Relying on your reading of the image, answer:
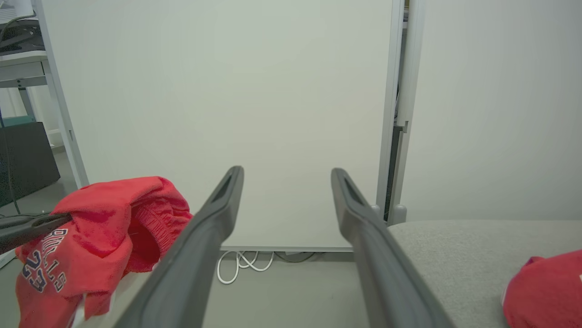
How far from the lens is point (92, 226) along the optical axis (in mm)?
187

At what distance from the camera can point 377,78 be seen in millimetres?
579

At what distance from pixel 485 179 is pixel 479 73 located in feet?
1.02

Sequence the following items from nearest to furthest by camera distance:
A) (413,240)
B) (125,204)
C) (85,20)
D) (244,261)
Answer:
1. (125,204)
2. (413,240)
3. (85,20)
4. (244,261)

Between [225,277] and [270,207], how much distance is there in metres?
0.29

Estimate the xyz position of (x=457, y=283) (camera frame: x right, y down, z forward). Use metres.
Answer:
(0.220, 0.156, 0.278)

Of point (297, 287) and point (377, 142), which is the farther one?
point (297, 287)

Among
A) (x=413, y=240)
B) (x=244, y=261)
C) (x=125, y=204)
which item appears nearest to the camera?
(x=125, y=204)

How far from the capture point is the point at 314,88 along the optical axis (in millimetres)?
599

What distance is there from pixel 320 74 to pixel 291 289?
651mm

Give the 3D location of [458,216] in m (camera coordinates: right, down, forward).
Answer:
(0.539, 0.170, 0.691)

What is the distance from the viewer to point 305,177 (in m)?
0.69

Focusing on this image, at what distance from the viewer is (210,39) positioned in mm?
579

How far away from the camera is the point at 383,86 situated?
0.58m

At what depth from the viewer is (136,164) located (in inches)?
28.06

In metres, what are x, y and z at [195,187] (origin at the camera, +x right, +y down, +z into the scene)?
(-0.301, 0.078, 0.723)

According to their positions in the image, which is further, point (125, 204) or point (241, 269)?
point (241, 269)

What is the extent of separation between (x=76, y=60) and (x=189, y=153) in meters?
0.42

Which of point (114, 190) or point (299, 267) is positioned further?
point (299, 267)

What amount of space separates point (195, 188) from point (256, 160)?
0.752 ft

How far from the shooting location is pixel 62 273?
16.5 centimetres

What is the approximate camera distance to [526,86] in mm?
547

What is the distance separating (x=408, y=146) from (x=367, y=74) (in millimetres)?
233
